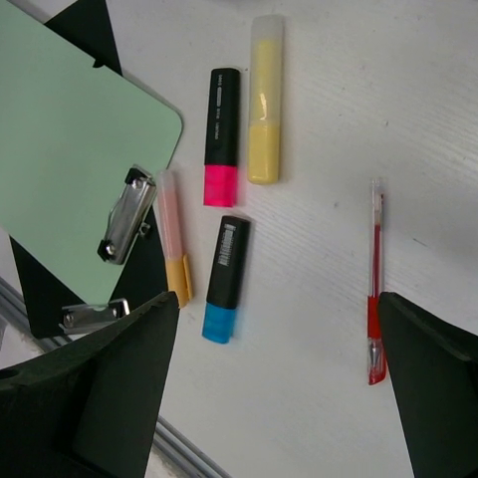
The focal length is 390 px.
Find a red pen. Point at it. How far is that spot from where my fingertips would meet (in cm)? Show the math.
Where the fingertips would meet: at (276, 303), depth ≈ 14.9 cm
Red pen: at (375, 284), depth ≈ 27.5 cm
Ahead = object depth - fingertip depth = 27.5 - 14.9 = 12.6 cm
Right of the fingertips ≈ 6.8 cm
Down from the fingertips ≈ 0.7 cm
Straight-line distance = sqrt(ahead^2 + right^2 + down^2) = sqrt(12.6^2 + 6.8^2 + 0.7^2) = 14.3 cm
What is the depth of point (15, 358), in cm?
46.5
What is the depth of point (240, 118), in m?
0.301
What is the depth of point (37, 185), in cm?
40.0
